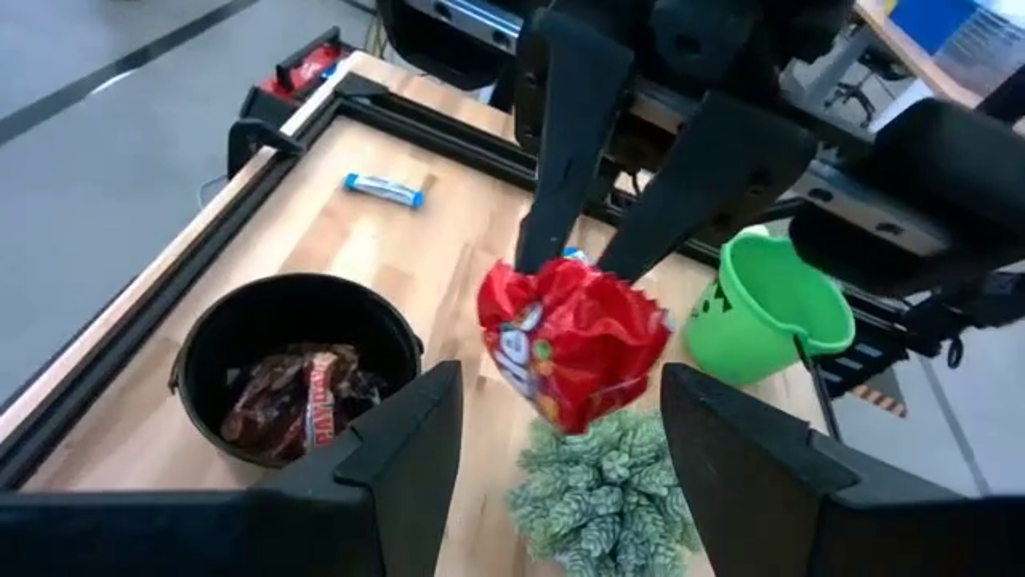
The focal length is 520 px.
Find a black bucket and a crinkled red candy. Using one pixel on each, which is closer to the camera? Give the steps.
Black bucket: at (297, 367), depth ≈ 37.8 cm
Crinkled red candy: at (572, 340), depth ≈ 11.7 cm
Comparison: 11.7 < 37.8
Closer: crinkled red candy
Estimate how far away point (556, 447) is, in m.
0.378
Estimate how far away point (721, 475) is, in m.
0.081
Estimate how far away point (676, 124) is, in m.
0.141
